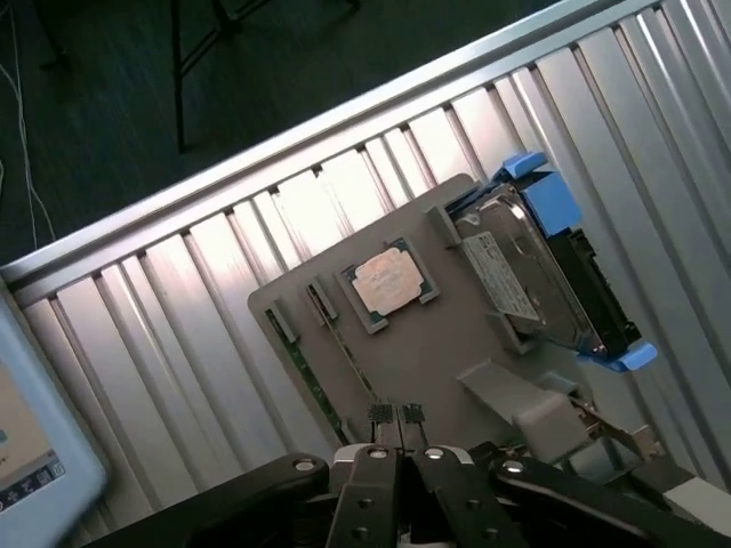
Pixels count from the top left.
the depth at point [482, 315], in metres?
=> Around 0.362 metres.
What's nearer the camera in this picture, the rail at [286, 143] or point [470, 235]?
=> Point [470, 235].
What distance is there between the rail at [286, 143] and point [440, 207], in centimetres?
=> Around 13.9 centimetres.
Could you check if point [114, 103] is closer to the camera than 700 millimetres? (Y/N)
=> N.
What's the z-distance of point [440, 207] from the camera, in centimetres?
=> Around 32.5 centimetres.
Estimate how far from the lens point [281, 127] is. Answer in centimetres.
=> Around 118.6 centimetres.
